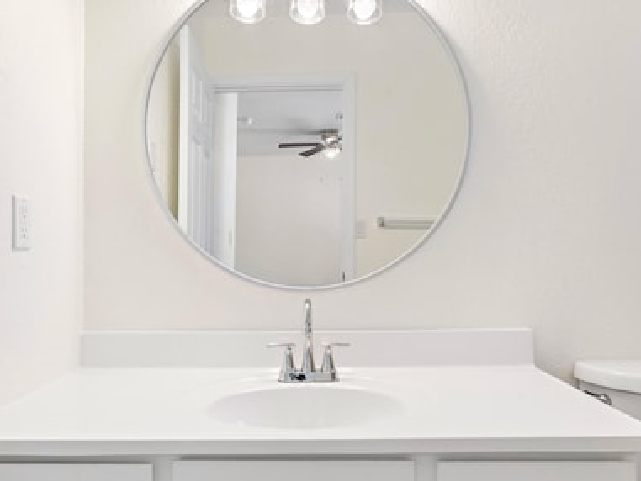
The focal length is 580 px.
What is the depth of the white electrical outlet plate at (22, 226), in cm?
117.5
